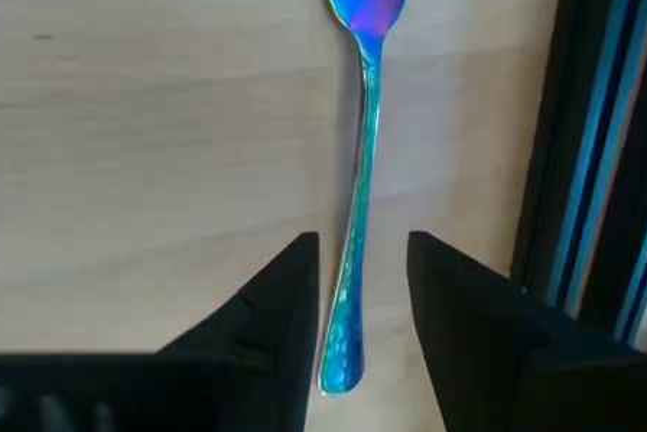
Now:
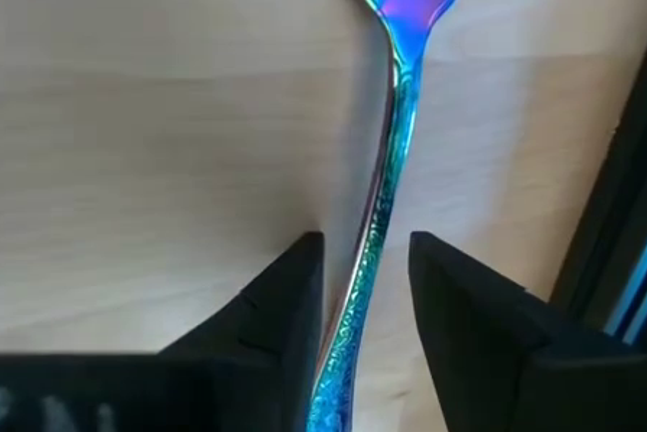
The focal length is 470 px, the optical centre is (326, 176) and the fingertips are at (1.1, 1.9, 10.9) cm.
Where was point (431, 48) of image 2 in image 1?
[386, 50]
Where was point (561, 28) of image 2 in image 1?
[480, 31]
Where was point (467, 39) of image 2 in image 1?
[413, 40]
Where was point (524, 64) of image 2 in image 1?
[458, 58]
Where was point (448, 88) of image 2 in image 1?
[402, 81]
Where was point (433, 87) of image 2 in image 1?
[393, 78]
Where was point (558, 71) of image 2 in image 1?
[484, 62]
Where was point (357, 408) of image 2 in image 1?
[366, 337]
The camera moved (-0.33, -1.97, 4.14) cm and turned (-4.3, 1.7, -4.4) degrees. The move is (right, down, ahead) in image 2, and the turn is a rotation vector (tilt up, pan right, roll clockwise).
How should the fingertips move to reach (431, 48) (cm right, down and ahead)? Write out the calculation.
Same point in image 1: (386, 50)
Lens distortion: small
Without the rotation = (386, 50) rotated by (4.3, -1.7, 4.4) degrees = (384, 17)
Shift in x = 384 - 431 = -47 px
Pixels from centre = 384 - 326 = 58 px
Depth = (focal length · move right - pixels from centre · move ahead) / shift = (470 · (-0.33) - 58 · 4.14) / (-47) = (-155.1 - 240.12) / (-47) = -395.22 / (-47) = 8.4 cm
Right of the camera = (x - centre x) · depth / focal length = (431 - 326) · 8.4 / 470 = 1.9 cm
Down from the camera = (y - centre y) · depth / focal length = (48 - 176) · 8.4 / 470 = -2.3 cm
Offset = (right, down, depth) - fingertips = (1.9, -2.3, 8.4) - (1.1, 1.9, 10.9) = (0.8, -4.2, -2.5) cm
Between the fingers? no
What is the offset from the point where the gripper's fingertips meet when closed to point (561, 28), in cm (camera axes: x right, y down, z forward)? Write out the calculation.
Same point in image 1: (480, 31)
Lens distortion: small
Without the rotation = (480, 31) rotated by (4.3, -1.7, 4.4) degrees = (481, 5)
Shift in x = 481 - 561 = -80 px
Pixels from centre = 481 - 326 = 155 px
Depth = (focal length · move right - pixels from centre · move ahead) / shift = (470 · (-0.33) - 155 · 4.14) / (-80) = (-155.1 - 641.7) / (-80) = -796.8 / (-80) = 10.0 cm
Right of the camera = (x - centre x) · depth / focal length = (561 - 326) · 10.0 / 470 = 5.0 cm
Down from the camera = (y - centre y) · depth / focal length = (28 - 176) · 10.0 / 470 = -3.1 cm
Offset = (right, down, depth) - fingertips = (5.0, -3.1, 10.0) - (1.1, 1.9, 10.9) = (3.9, -5.0, -0.9) cm
Between the fingers? no
